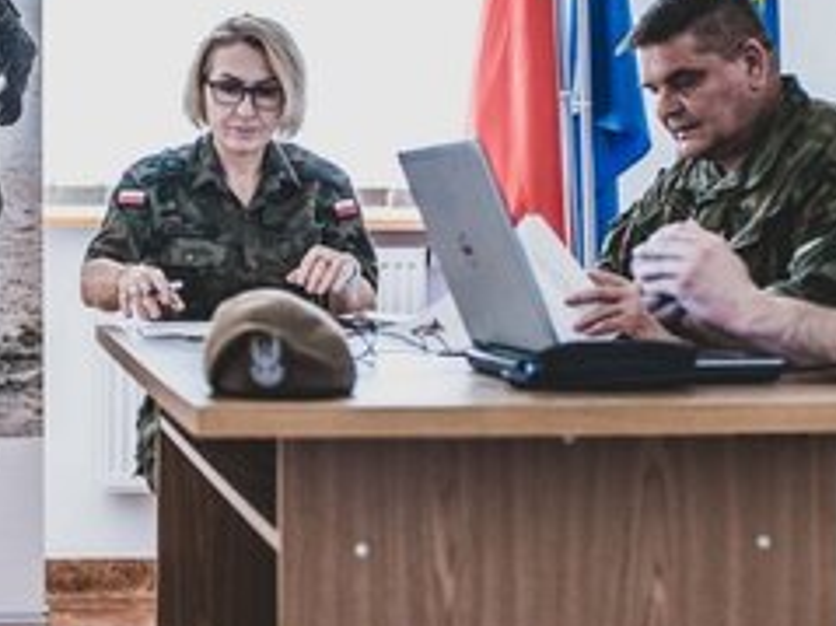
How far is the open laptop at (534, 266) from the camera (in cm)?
185.7
